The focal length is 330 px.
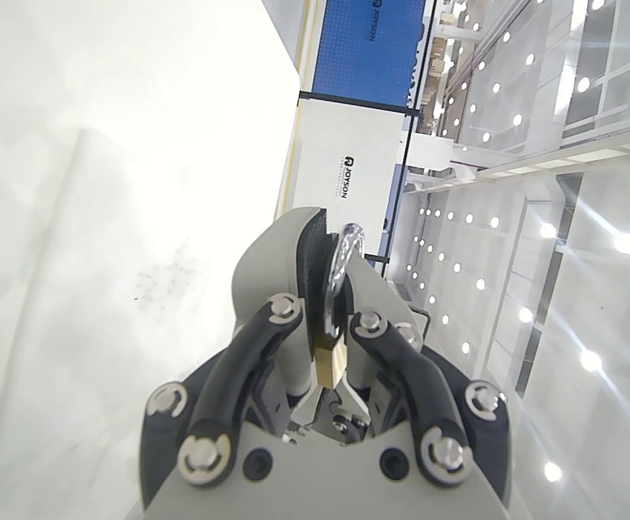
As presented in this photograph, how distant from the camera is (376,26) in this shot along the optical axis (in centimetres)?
267.8

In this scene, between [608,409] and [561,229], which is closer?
[608,409]

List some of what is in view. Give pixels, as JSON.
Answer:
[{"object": "silver shackle", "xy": [342, 260]}]

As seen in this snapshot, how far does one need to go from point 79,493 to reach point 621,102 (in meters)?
5.606

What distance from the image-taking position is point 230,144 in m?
0.376

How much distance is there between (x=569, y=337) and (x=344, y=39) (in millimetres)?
4288

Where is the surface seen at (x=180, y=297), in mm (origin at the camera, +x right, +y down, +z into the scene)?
(-143, 39, 352)

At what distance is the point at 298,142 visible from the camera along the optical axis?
3.062m

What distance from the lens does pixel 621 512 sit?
3006mm

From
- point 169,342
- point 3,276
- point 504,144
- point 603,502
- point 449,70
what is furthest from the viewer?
point 449,70

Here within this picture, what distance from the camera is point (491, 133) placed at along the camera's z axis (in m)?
5.626

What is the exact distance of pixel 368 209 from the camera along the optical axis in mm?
3100

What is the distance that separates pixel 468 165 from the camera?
566.0 cm

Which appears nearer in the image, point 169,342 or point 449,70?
point 169,342

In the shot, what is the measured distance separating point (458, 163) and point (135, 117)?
6.236 m

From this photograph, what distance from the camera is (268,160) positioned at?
532 millimetres

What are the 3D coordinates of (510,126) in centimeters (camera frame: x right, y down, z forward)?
(336.6, -228.9, 516.9)

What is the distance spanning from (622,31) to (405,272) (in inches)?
201.76
